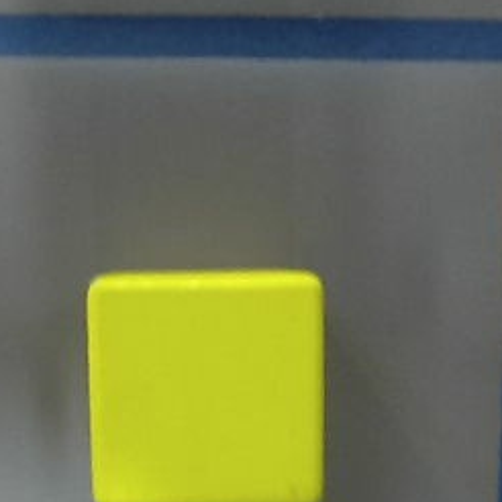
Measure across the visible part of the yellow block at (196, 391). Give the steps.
Actual size ~ 4.9 cm
Edge pixels: (88, 391), (325, 391)
Size in pixels = 325 - 88 = 237 px
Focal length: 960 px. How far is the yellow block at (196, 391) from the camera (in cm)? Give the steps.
Depth = focal length * actual size / size in pixels = 960 * 4.9 / 237 = 19.8 cm
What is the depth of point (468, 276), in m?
0.245
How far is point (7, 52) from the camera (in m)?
0.233
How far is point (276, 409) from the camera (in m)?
0.198
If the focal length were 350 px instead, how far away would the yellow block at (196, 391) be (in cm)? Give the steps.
Depth = focal length * actual size / size in pixels = 350 * 4.9 / 237 = 7.2 cm
